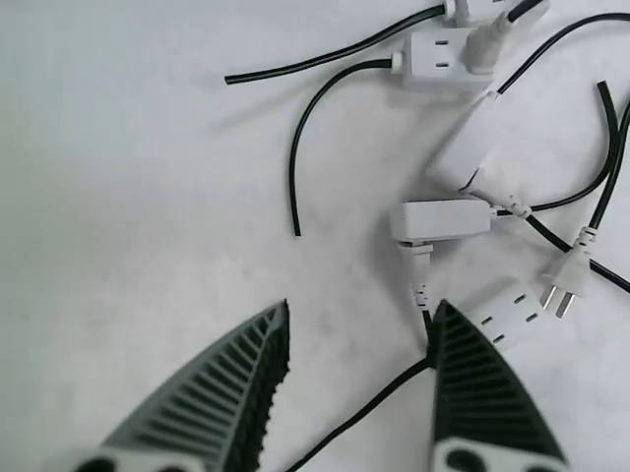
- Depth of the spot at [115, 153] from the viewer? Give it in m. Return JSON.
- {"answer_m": 0.258}
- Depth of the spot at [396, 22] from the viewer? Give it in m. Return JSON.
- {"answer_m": 0.250}
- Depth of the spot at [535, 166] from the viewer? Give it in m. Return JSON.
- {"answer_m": 0.260}
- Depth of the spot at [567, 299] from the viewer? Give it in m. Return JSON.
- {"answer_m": 0.261}
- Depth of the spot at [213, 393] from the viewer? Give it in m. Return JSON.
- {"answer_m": 0.091}
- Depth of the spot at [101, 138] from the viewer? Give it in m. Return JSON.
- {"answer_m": 0.258}
